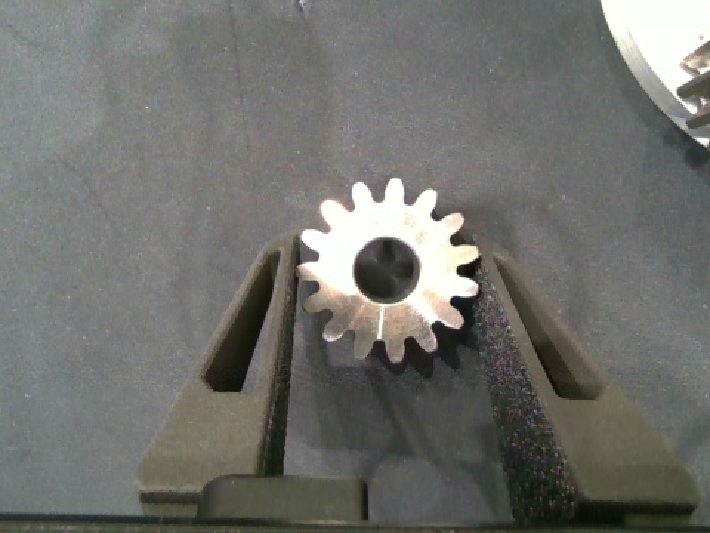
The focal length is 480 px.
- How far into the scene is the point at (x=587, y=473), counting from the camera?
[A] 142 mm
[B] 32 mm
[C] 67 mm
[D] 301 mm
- C
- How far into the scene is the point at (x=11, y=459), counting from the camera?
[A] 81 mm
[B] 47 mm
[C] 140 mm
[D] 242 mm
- C
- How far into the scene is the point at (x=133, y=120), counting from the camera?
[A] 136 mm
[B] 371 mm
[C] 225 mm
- A
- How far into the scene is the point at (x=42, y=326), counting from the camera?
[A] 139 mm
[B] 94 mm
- A
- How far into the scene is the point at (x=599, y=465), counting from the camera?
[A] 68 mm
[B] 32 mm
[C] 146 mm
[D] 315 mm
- A
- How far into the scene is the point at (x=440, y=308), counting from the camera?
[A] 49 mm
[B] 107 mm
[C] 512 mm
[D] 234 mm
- B
